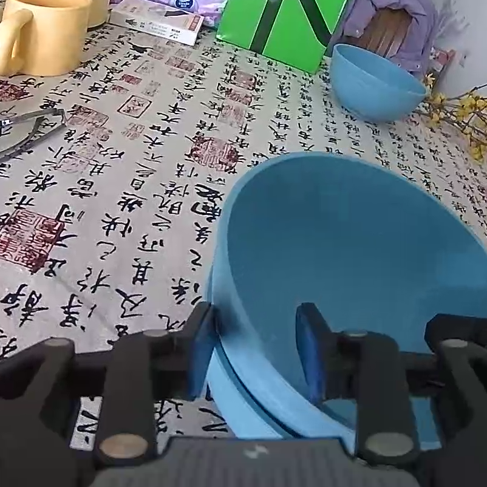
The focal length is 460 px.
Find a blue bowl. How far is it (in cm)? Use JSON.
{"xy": [370, 87], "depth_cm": 56.2}
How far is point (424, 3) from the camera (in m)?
1.212
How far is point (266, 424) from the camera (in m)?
0.122
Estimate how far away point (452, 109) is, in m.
0.731
